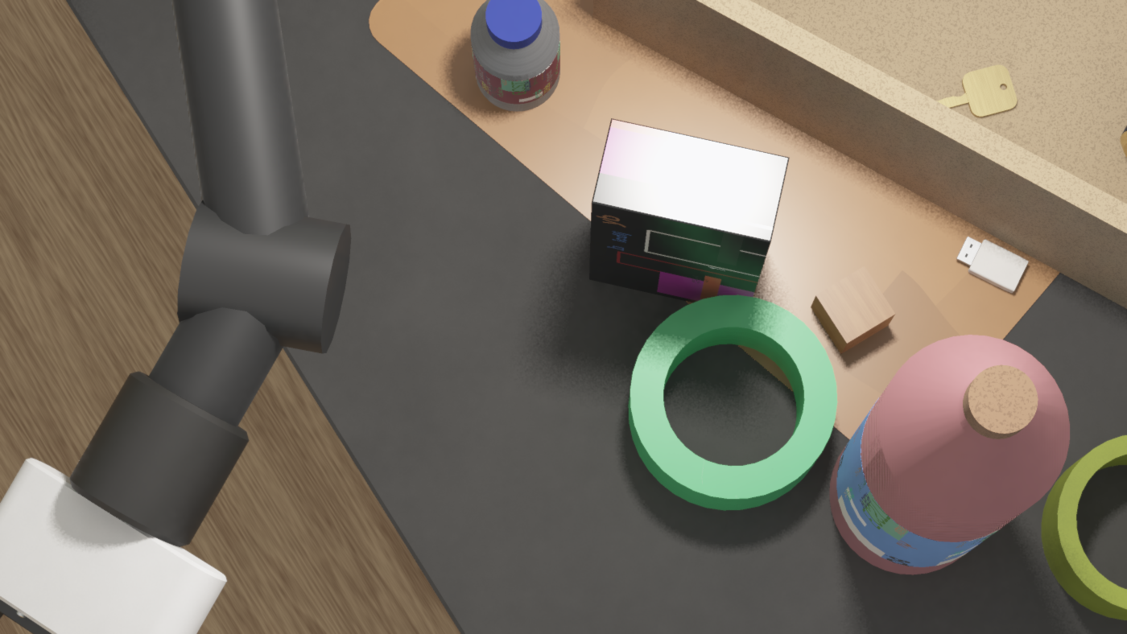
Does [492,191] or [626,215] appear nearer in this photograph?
[626,215]

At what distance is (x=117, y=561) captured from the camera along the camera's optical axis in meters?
1.184

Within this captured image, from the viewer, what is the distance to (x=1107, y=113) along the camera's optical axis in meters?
1.428

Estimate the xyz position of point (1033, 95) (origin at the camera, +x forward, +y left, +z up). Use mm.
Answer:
(1431, -267, 126)

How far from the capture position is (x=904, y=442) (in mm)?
1143

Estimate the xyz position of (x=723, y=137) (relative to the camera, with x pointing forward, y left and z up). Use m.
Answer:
(1.429, -0.091, 0.102)

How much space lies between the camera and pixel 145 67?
144.0 centimetres

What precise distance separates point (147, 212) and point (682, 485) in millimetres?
992

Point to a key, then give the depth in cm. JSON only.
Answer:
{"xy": [985, 92], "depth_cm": 142.7}

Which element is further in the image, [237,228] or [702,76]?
[702,76]

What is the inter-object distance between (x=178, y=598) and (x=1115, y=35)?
63.4 centimetres

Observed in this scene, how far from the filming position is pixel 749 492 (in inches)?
52.75

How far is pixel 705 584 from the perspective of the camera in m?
1.379

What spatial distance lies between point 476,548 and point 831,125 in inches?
12.02

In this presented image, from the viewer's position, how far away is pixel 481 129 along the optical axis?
1.432 meters

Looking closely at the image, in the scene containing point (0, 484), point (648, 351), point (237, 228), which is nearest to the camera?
point (237, 228)

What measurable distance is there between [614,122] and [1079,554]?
0.344m

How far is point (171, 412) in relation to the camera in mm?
1177
